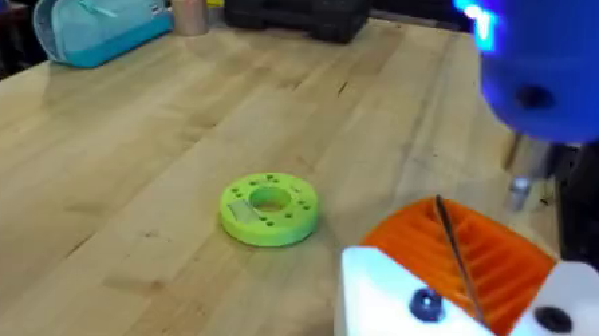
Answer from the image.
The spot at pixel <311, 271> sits 38 centimeters from the camera.
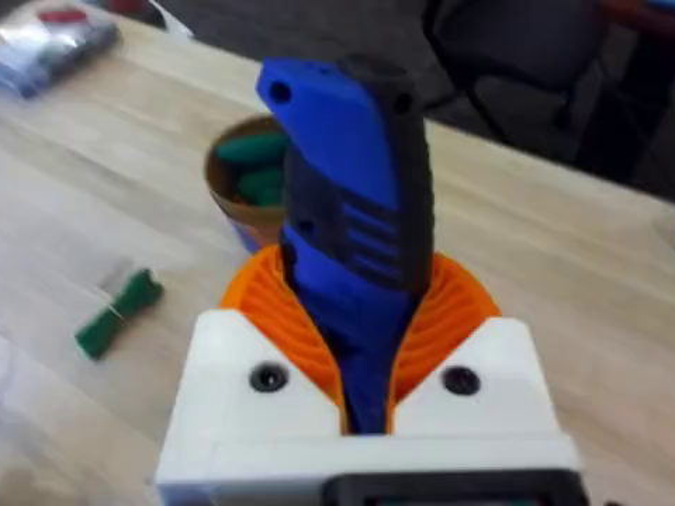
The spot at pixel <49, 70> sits 81 centimeters from the camera.
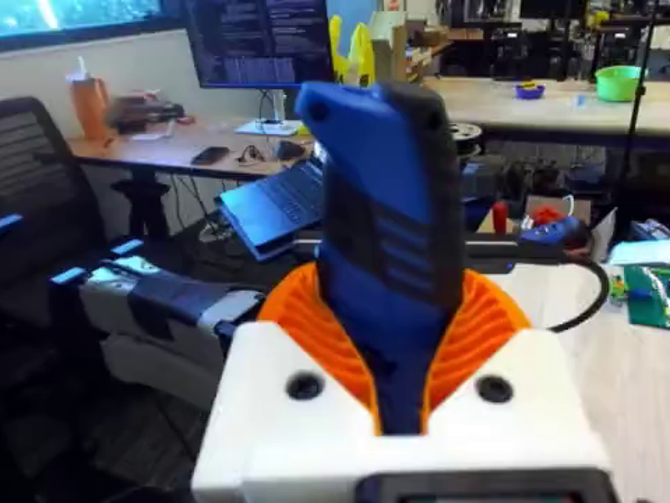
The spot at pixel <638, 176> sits 231 centimeters from the camera.
